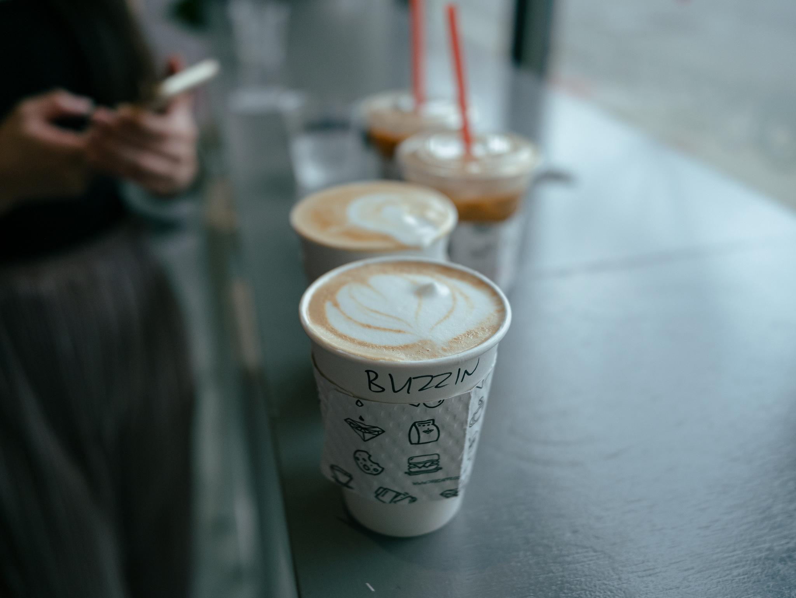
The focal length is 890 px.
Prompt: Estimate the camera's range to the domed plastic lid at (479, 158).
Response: 60.0 cm.

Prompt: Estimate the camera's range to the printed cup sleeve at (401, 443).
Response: 38.5 cm.

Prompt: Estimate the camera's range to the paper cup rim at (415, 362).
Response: 36.3 cm.

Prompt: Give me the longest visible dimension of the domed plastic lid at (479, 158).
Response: 9.6 cm.

